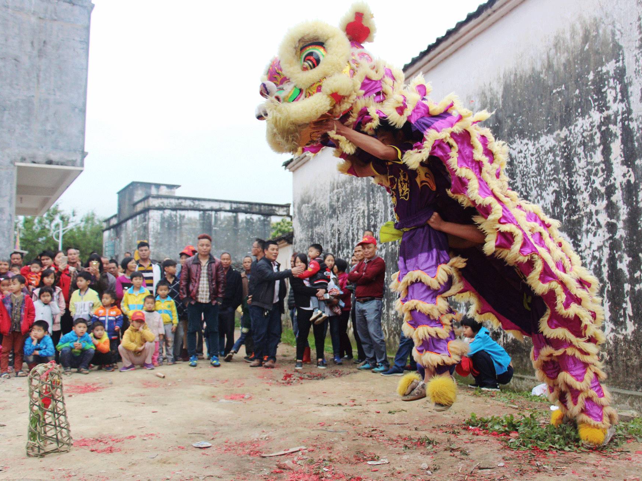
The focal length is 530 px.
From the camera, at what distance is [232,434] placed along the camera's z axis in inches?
148

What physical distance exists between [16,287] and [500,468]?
6224 millimetres

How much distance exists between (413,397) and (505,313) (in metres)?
1.11

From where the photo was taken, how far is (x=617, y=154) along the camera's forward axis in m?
4.43

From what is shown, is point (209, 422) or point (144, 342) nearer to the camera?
point (209, 422)

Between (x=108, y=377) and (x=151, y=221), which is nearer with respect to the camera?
(x=108, y=377)

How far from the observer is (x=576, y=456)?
3193mm

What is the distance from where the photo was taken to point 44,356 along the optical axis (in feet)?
21.7

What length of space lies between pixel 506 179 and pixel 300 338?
4.33m

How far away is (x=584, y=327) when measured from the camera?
129 inches

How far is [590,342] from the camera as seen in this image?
3352mm

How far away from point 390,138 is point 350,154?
0.27 m

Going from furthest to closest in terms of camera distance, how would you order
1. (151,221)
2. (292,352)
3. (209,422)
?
(151,221), (292,352), (209,422)

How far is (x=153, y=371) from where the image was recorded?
6.74 metres

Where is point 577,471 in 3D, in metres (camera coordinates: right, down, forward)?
(1.41, 1.27, 2.90)

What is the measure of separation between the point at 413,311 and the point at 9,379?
18.3ft

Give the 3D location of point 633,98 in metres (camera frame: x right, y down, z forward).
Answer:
(2.55, -1.16, 4.31)

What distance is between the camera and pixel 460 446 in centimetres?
338

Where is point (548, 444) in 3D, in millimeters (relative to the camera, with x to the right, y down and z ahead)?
(1456, 1306, 3383)

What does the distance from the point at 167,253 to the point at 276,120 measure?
747 inches

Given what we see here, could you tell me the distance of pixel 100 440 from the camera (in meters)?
3.58

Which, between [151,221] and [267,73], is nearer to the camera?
[267,73]

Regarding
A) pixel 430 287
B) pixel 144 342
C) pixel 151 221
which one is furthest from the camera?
pixel 151 221
